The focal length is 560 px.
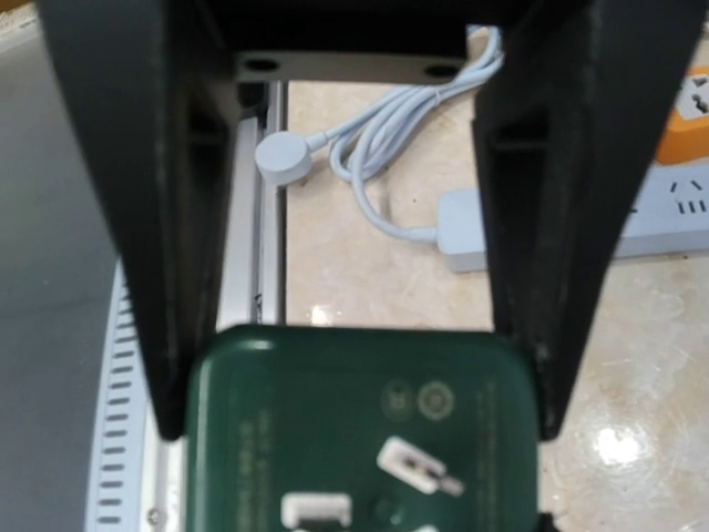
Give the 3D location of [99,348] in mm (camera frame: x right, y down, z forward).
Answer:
(-175, 57, 374)

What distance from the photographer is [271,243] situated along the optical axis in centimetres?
37.7

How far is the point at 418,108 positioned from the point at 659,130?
315 mm

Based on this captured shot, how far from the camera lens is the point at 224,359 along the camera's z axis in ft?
0.274

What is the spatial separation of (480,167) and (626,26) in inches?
2.14

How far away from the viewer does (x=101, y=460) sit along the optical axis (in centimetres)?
33.0

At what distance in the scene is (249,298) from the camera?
0.361 metres

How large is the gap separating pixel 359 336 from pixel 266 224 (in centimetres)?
30.7

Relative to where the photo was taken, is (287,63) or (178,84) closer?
(178,84)

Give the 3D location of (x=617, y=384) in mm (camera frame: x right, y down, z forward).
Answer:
(141, 62, 277)

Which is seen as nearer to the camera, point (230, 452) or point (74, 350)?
point (230, 452)

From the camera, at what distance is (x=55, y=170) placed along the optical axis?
486 mm

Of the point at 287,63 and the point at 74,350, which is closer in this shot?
the point at 287,63

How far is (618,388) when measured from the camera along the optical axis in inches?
10.85

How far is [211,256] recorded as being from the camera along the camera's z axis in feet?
0.330

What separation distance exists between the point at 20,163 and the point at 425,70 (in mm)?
525

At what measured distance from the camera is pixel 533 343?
0.090 metres
